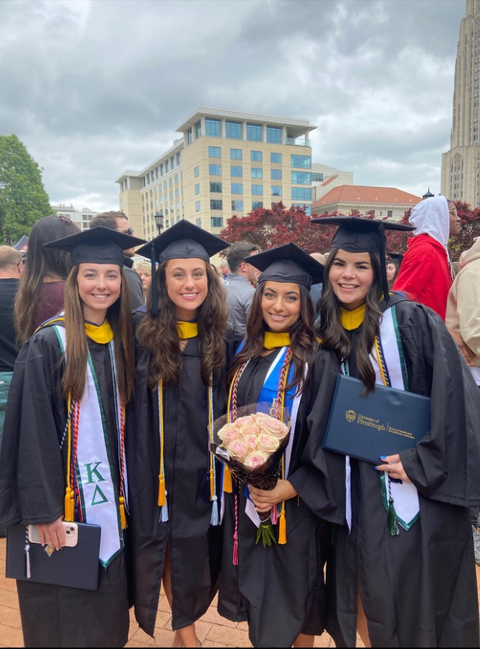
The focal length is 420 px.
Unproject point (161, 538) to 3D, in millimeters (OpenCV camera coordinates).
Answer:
(-405, 1106, 2172)

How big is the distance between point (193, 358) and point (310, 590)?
128 centimetres

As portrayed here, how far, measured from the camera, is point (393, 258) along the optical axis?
16.7 feet

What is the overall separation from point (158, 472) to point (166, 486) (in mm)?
85

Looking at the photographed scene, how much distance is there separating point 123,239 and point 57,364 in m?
0.73

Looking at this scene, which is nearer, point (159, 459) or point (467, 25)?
point (159, 459)

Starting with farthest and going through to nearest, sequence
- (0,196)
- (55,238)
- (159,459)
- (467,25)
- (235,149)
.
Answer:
1. (467,25)
2. (235,149)
3. (0,196)
4. (55,238)
5. (159,459)

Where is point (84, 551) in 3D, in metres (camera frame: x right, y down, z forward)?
(-0.72, 1.05, 1.94)

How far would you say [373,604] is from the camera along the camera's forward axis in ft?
6.15

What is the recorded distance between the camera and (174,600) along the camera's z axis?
7.20ft

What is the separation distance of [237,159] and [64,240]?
5882 cm

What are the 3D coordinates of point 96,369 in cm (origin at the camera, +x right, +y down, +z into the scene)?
(-72, 22, 209)

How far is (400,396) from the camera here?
1.89 meters

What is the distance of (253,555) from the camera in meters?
2.10

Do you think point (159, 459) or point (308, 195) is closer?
point (159, 459)

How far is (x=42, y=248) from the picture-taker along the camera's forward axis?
259 cm

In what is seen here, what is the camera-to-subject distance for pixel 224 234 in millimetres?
19156

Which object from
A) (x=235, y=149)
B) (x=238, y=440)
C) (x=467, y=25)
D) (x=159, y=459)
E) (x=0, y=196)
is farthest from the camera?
(x=467, y=25)

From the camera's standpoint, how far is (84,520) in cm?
207

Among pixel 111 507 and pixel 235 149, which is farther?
pixel 235 149

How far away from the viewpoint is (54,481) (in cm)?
193

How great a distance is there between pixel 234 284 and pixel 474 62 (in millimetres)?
86223

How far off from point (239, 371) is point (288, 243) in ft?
2.46
